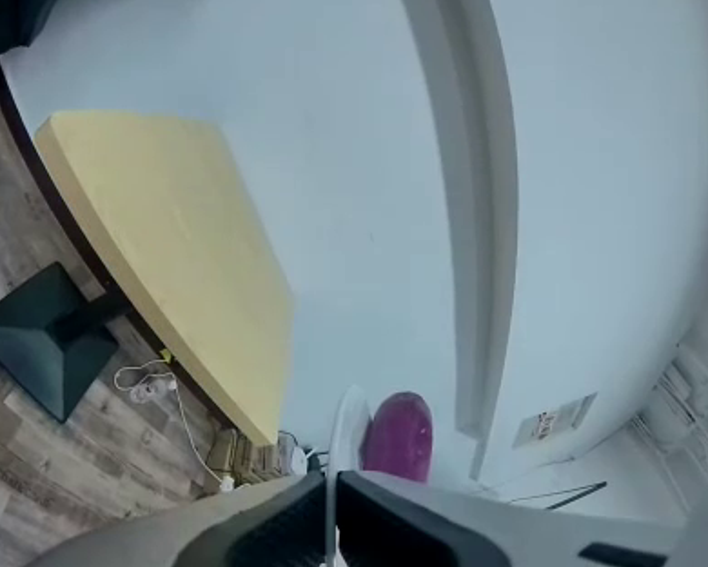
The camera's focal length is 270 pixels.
(1) Using depth, how far is the spot at <416, 264> from the spot at <122, 115>? Give it in m.
Solution: 0.890m
(2) What's the distance from my viewpoint to the spot at <271, 193>? Give it in m.
Solution: 0.807m
(3) At what distance from the camera does the spot at <122, 115> appear? Give it in m.
Solution: 0.292m
(4) Under 0.3m from the camera, the spot at <89, 313>? Reply YES or NO.
Solution: NO
(5) Tell me which of the spot at <202, 315> and the spot at <416, 264> sits nearer to the lens.
Solution: The spot at <202, 315>
